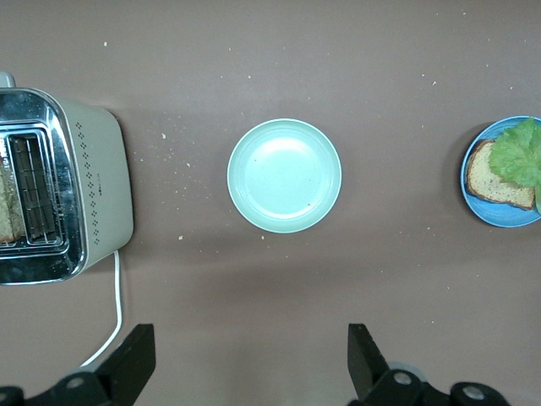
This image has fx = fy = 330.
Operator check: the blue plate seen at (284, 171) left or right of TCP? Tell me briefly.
Easy: right.
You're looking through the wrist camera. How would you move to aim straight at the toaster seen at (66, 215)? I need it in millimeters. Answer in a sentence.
Move 252mm left and 29mm up to align with the toaster.
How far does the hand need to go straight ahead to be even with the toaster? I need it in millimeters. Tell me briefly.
250mm or so.
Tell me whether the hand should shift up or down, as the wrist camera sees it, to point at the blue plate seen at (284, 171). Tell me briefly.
Up in the wrist-cam view.
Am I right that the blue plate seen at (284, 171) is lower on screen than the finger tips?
No.
